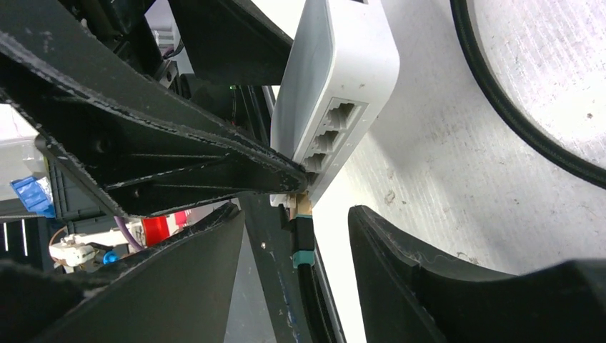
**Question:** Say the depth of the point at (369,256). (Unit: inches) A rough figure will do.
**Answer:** about 4 in

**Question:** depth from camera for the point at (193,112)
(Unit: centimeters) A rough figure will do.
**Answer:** about 11 cm

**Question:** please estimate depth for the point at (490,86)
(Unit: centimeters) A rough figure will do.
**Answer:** about 14 cm

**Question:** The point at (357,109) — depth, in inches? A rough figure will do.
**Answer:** about 4 in

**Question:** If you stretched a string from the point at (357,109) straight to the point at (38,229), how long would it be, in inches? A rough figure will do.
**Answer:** about 137 in

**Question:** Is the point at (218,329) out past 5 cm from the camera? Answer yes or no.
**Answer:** yes

